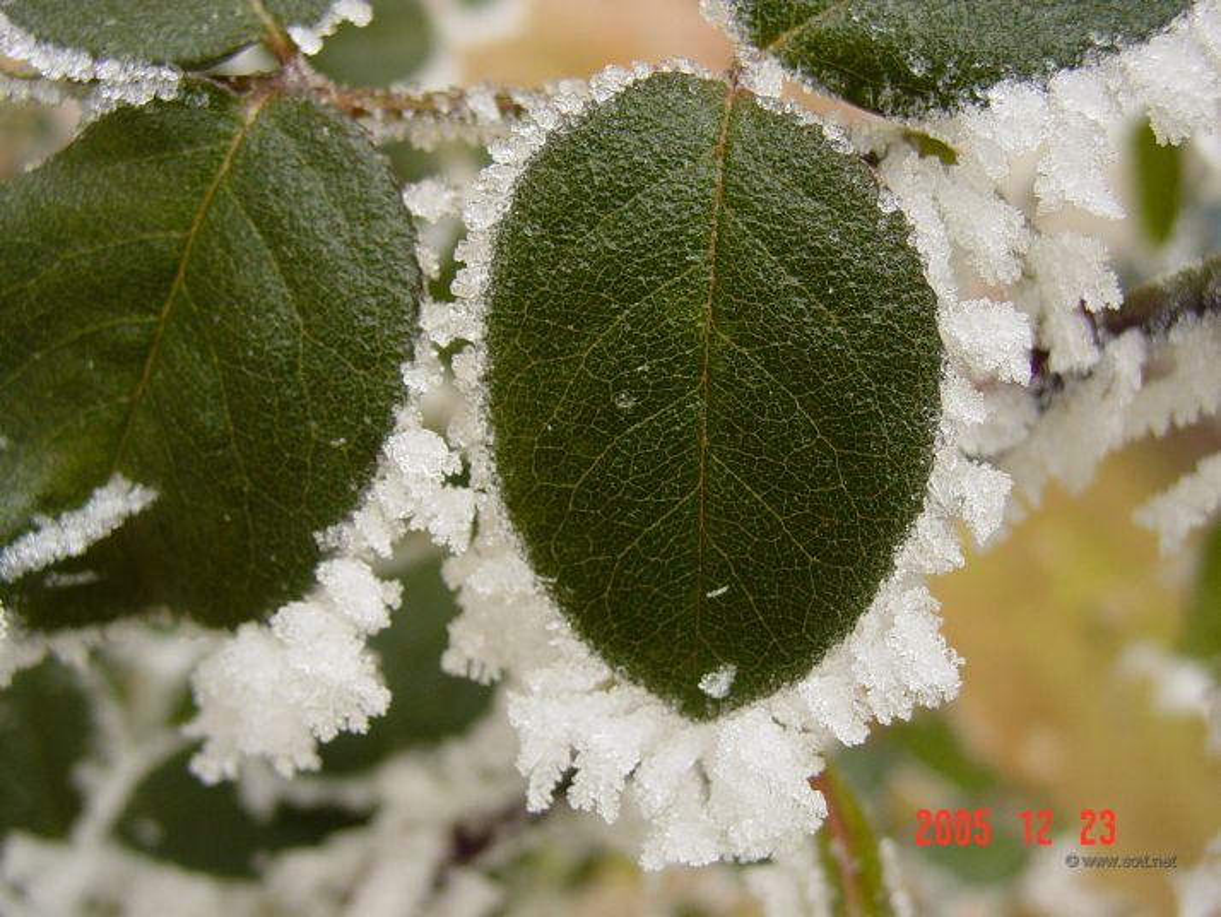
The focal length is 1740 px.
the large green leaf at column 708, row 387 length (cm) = 3.5
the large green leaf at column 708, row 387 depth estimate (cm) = 9.4
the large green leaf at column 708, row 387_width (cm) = 2.5
